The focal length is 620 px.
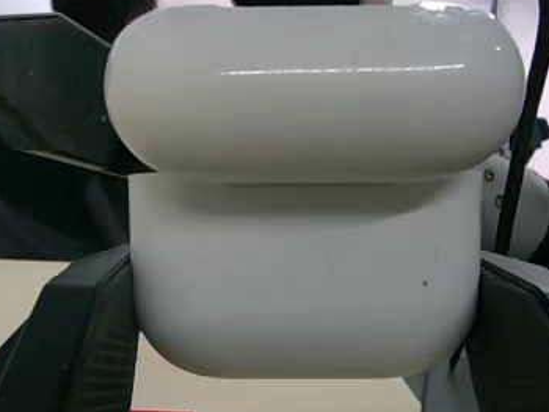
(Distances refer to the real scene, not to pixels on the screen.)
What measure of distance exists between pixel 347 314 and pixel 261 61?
0.116ft

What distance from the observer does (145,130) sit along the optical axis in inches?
2.91

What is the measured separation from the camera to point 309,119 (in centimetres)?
7.2

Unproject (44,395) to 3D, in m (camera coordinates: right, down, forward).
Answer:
(-0.024, 0.019, 0.061)

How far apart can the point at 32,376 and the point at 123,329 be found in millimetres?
20

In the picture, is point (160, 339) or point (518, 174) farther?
point (518, 174)

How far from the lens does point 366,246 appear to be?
8.3 centimetres

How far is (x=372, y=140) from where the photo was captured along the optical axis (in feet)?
0.239

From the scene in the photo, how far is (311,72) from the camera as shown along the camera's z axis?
71 mm

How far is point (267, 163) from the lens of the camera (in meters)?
0.076

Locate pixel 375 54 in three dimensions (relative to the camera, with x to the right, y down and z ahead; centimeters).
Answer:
(1.2, -1.8, 7.2)

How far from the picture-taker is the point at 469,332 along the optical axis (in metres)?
0.089

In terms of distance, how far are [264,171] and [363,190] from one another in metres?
0.015

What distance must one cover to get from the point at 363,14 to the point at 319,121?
0.016m

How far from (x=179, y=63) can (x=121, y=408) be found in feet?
0.146

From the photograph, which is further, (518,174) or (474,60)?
(518,174)

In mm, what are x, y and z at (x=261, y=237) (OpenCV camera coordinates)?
(-2, 4, 83)

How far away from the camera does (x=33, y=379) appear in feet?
0.206

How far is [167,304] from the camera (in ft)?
0.277

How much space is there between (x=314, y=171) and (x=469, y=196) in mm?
23
